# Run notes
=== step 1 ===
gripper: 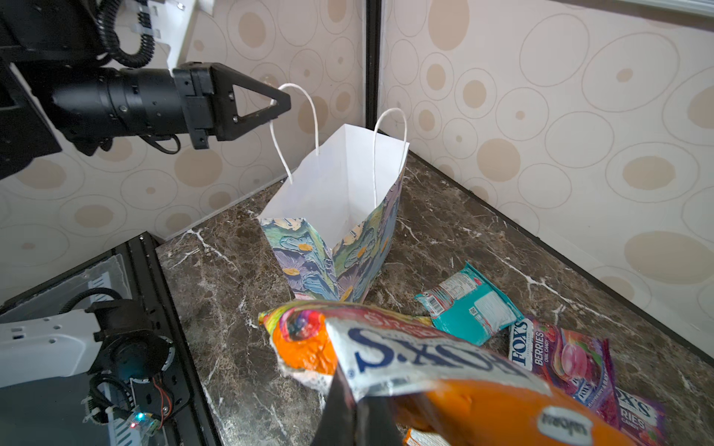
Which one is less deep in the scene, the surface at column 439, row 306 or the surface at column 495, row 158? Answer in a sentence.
Pretty sure it's the surface at column 439, row 306.

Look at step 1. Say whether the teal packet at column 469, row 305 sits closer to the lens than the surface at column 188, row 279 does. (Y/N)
Y.

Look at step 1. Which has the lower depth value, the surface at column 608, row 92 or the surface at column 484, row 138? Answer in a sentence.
The surface at column 608, row 92 is in front.

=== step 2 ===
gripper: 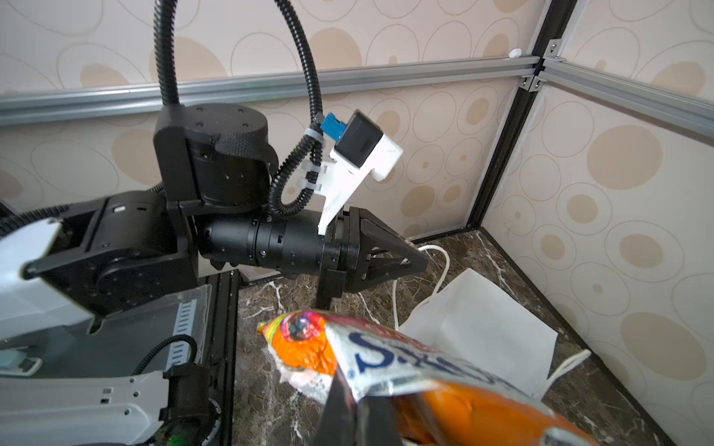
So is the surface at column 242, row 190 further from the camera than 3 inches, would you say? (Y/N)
Y.

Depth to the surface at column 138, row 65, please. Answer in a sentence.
It's roughly 14.2 inches from the lens.

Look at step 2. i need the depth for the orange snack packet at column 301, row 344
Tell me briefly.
Close to 3.6 inches.

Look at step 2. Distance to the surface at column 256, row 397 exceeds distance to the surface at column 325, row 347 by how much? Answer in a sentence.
I'd say 15.0 inches.

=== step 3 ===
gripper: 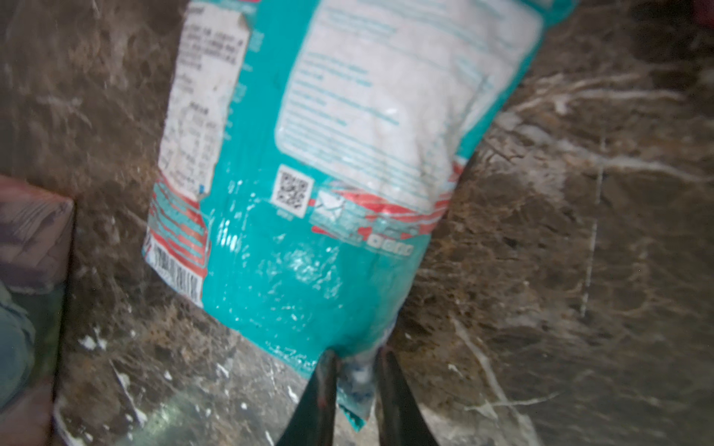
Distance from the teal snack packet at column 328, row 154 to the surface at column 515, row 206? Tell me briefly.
About 2.8 inches, straight-line.

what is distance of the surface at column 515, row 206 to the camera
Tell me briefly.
Roughly 3.7 inches from the viewpoint.

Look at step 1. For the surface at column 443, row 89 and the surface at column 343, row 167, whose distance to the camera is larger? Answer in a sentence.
The surface at column 443, row 89 is farther.

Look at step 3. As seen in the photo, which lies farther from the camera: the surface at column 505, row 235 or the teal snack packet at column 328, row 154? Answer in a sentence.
The surface at column 505, row 235 is further.

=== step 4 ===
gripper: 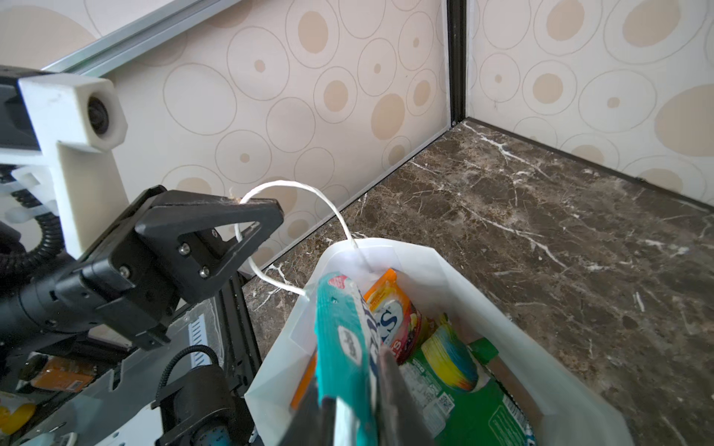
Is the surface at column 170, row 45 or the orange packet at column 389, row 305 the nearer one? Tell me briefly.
the orange packet at column 389, row 305

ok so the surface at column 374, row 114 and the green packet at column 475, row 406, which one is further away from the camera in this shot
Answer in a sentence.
The surface at column 374, row 114 is more distant.

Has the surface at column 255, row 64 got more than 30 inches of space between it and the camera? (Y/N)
N.

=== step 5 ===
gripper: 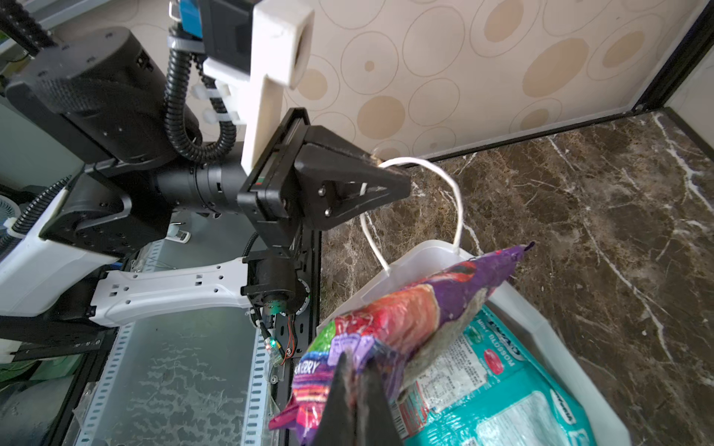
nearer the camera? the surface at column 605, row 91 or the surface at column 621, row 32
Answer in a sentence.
Pretty sure it's the surface at column 621, row 32.

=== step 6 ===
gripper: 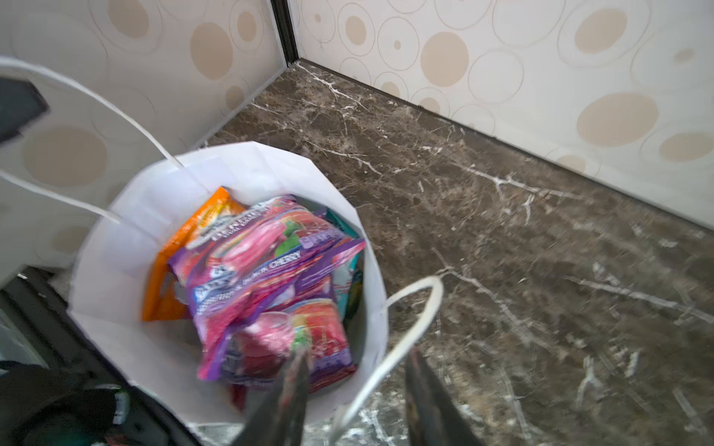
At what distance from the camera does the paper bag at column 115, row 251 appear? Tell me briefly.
Roughly 7.5 inches.

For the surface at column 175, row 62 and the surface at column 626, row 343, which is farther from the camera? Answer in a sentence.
The surface at column 175, row 62 is farther.

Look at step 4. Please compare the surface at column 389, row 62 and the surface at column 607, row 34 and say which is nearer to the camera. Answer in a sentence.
The surface at column 607, row 34 is closer.

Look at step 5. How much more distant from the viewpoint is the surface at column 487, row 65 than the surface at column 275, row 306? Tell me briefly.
Around 2.6 inches deeper.

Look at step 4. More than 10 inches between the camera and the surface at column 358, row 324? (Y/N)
N.

